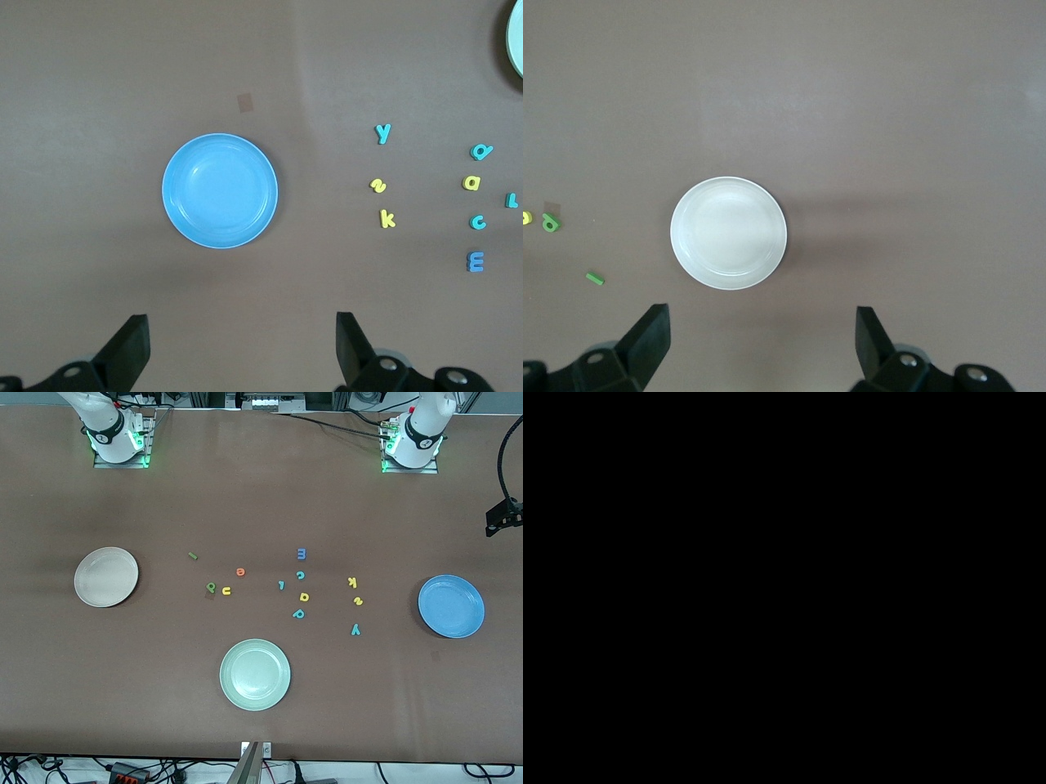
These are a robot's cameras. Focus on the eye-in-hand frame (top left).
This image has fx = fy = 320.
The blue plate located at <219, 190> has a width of twenty centimetres.
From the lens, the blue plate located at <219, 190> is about fifty-six centimetres away.
